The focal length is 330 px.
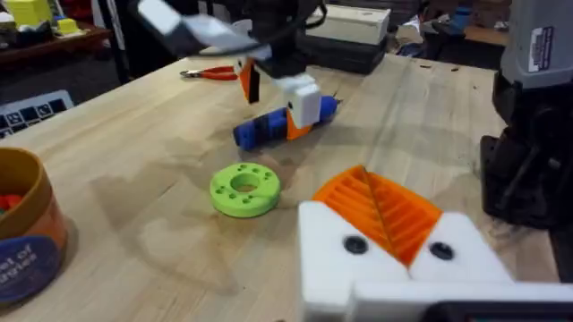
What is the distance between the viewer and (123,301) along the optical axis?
30.3 cm

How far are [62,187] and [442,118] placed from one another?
0.63 m

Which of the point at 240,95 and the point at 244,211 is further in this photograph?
the point at 240,95

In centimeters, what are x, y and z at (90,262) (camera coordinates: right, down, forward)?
(-20.0, 10.1, 33.7)

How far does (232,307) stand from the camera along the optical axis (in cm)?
30.1

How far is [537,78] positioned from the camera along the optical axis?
34.3cm

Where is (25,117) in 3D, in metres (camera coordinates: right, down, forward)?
(-1.014, -0.184, 1.279)

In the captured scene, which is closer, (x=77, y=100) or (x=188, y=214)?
(x=188, y=214)

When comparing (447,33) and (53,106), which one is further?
(447,33)

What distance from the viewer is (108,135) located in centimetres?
53.8

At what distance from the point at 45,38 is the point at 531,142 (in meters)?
1.59

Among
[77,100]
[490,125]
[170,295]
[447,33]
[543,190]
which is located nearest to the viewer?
[170,295]

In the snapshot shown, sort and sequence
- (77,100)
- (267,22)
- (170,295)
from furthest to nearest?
(77,100) → (267,22) → (170,295)

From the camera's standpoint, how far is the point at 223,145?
0.52 metres

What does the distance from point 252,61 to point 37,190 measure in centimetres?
29.8

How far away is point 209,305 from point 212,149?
0.861 feet

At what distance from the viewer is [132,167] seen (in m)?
0.47

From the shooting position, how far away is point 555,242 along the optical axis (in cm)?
37.3

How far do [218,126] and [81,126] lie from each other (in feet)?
0.76

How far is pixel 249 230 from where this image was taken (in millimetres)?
378

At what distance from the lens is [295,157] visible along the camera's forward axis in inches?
19.59

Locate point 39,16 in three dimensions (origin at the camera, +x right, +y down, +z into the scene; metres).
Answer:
(-0.967, -0.586, 1.291)

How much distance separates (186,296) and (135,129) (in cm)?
34.9
